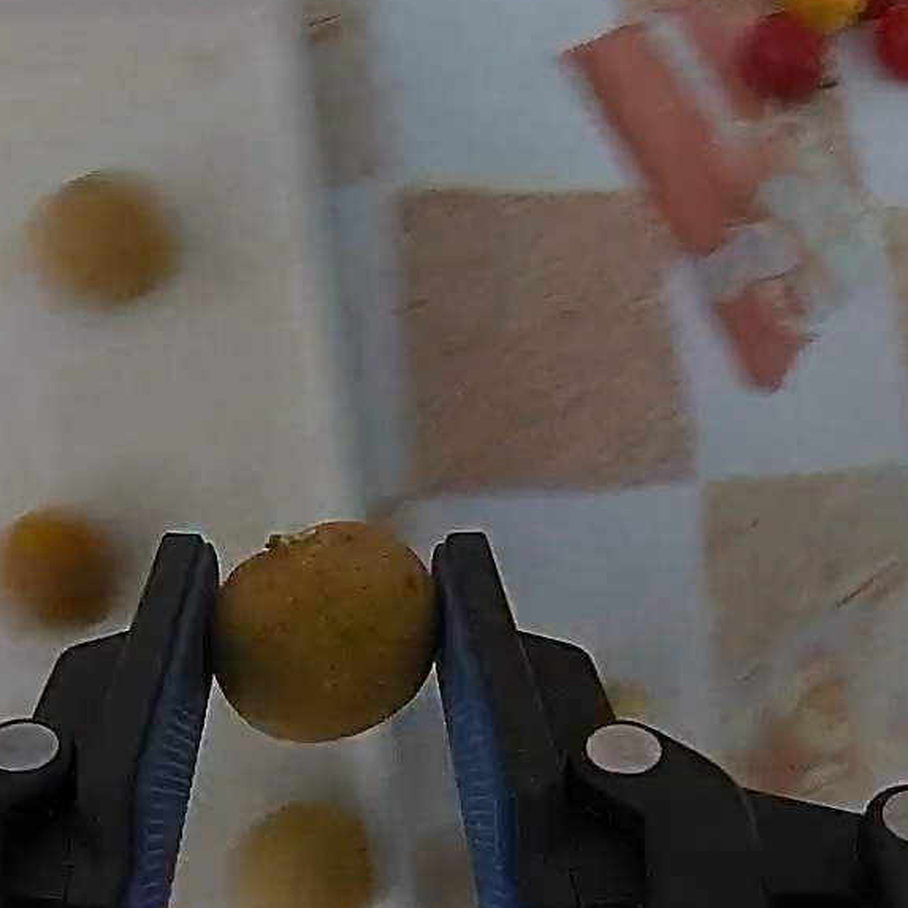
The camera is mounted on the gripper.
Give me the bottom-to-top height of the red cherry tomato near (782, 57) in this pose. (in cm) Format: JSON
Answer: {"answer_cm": 1.7}
